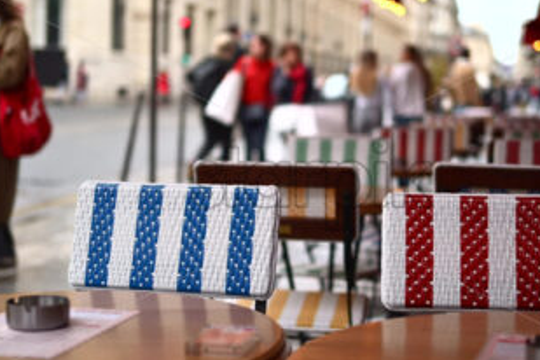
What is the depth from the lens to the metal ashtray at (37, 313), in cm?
221.7
